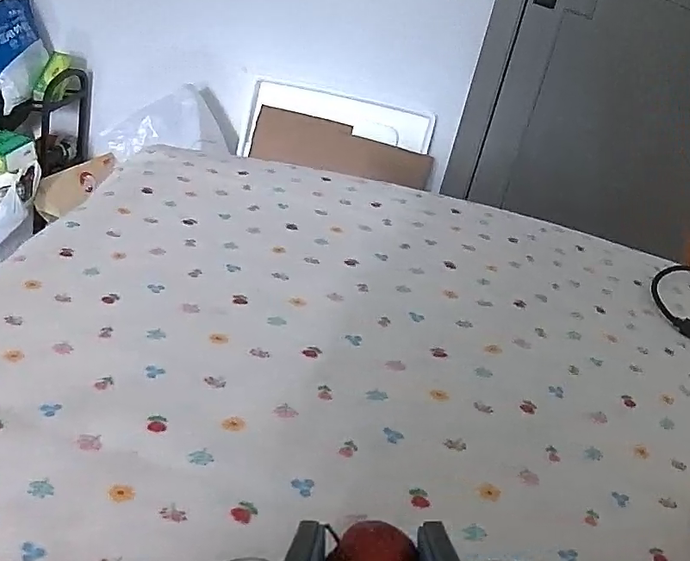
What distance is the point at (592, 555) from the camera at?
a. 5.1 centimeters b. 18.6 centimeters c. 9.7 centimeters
b. 18.6 centimeters
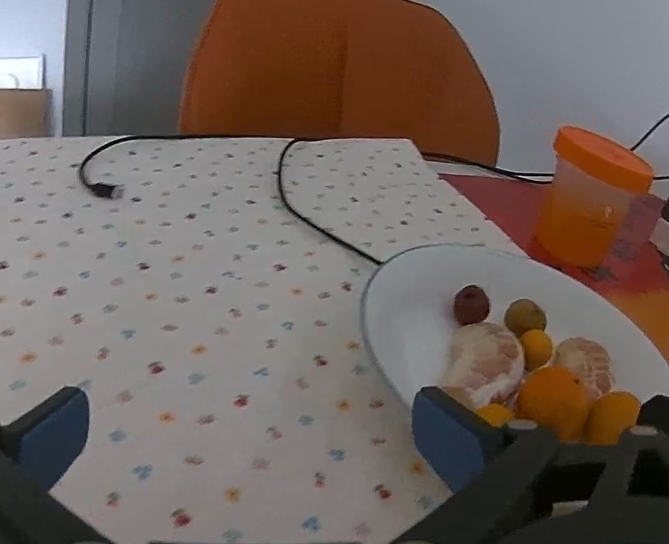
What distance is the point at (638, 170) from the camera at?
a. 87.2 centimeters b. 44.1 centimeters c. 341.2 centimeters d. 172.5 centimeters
b. 44.1 centimeters
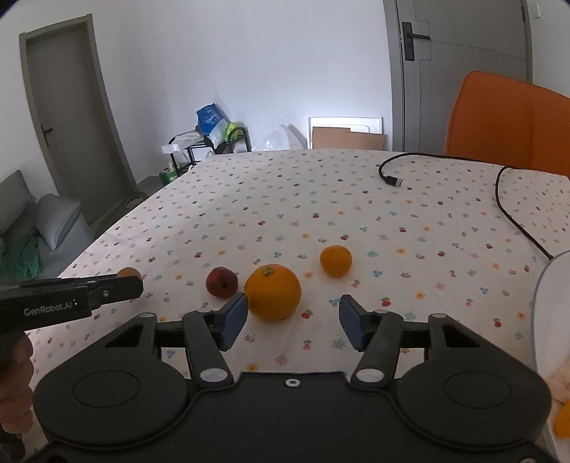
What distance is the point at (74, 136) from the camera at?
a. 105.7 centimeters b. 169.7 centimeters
b. 169.7 centimeters
